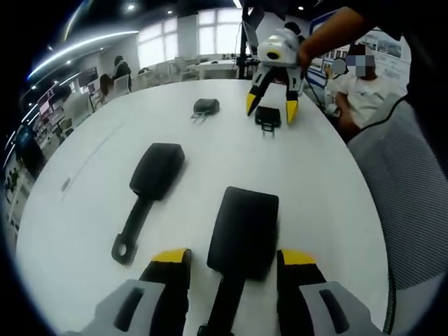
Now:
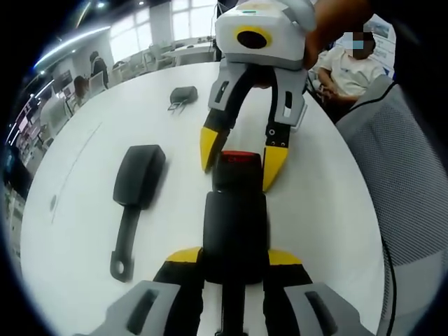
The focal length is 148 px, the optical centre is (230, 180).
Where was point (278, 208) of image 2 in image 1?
[286, 214]
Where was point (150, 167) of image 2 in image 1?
[169, 163]
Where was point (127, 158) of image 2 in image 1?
[148, 152]
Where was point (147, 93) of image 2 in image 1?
[171, 101]
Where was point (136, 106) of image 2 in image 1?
[160, 110]
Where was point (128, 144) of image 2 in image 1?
[151, 142]
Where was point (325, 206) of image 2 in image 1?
[331, 217]
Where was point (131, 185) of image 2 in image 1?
[149, 175]
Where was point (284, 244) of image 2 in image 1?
[289, 248]
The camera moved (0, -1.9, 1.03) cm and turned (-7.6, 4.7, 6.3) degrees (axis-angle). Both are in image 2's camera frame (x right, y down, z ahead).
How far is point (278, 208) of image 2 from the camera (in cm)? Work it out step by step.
In image 1: (286, 214)
Lens distortion: small
Corrected for the turn = (286, 214) rotated by (7.6, -4.7, -6.3) degrees = (274, 188)
Parallax in y = 188 − 208 = -20 px
Pixels from centre = 188 − 180 = 8 px
Depth = (focal length × move down − pixels from centre × move ahead) / parallax = (148 × (-1.9) − 8 × 1.03) / (-20) = (-281.2 − 8.24) / (-20) = -289.44 / (-20) = 14.5 cm
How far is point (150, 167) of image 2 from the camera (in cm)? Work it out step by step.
In image 1: (169, 163)
Lens distortion: too large to triangulate
Depth ≈ 14.7 cm
